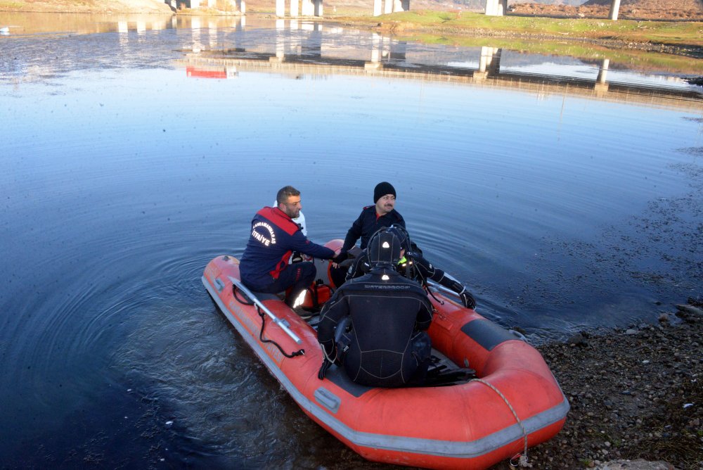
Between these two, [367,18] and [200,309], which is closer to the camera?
[200,309]

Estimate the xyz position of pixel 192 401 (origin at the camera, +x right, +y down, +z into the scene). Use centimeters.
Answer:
(-152, 160, 525)

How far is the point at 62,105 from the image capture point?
1544 cm

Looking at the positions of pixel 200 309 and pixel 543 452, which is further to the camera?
pixel 200 309

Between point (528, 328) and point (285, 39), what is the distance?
40.0 metres

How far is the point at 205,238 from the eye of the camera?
28.4 feet

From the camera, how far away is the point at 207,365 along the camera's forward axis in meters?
5.82

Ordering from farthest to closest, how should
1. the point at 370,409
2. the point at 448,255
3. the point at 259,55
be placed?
the point at 259,55
the point at 448,255
the point at 370,409

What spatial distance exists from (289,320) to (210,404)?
1.17m

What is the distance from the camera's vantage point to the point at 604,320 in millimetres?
6758

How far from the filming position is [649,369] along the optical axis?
5.52 meters

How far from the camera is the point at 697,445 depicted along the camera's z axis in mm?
4211

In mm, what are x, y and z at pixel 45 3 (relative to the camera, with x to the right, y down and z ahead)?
(-34454, -26068, 61531)

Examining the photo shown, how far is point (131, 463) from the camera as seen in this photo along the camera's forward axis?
4.55m

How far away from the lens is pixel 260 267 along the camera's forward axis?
6133 millimetres

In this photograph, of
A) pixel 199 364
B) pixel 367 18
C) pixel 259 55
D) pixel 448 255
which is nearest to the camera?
pixel 199 364

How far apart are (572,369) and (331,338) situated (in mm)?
2730

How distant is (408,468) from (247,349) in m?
2.45

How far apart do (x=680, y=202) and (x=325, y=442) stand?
9296mm

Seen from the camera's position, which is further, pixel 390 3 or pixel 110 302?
pixel 390 3

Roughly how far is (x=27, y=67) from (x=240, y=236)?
18.9m

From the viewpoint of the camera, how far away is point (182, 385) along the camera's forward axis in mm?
5480

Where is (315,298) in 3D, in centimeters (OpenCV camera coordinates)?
(-43, 78, 666)
